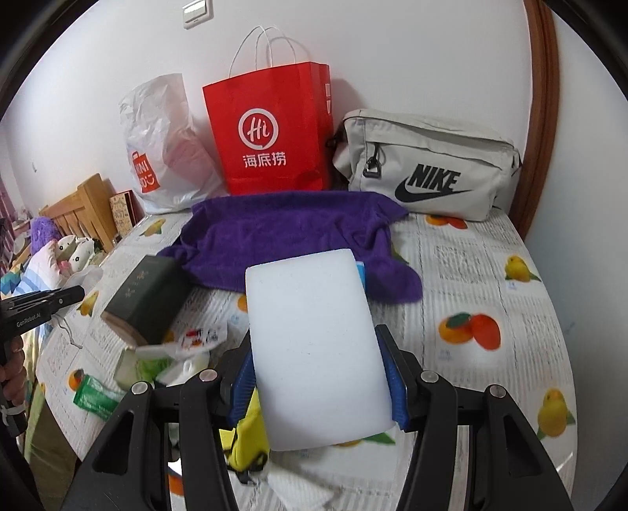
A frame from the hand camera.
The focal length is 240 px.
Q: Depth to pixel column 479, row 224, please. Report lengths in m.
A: 0.393 metres.
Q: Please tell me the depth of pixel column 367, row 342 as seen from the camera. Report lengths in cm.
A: 9.5 centimetres.
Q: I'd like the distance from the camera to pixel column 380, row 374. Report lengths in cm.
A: 8.9 centimetres.
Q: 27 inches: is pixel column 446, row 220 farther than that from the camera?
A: No.
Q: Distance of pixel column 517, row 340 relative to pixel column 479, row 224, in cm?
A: 26.2 centimetres.
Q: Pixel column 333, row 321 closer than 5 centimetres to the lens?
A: No.
